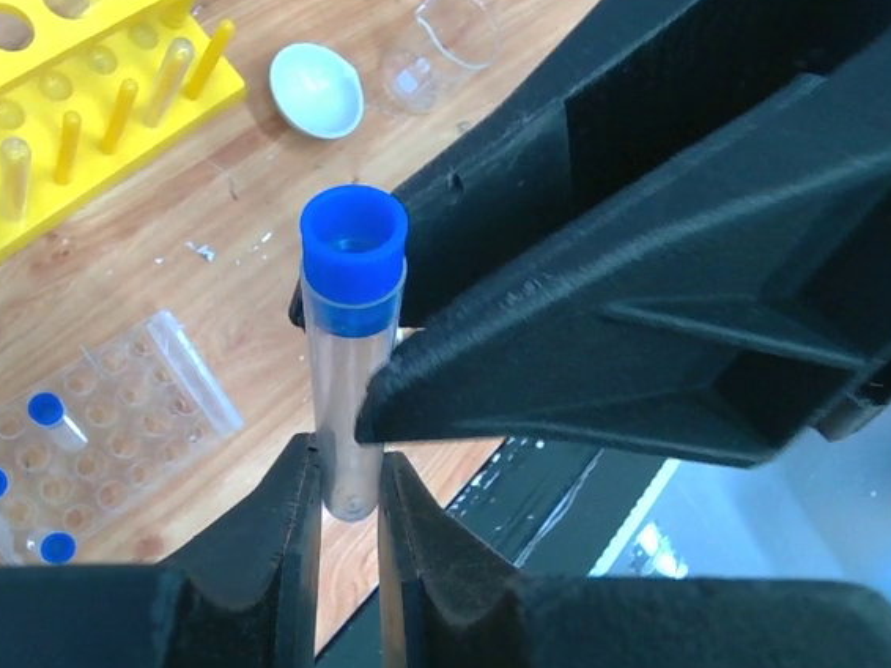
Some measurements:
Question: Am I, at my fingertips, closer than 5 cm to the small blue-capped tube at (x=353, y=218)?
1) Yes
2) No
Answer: 2)

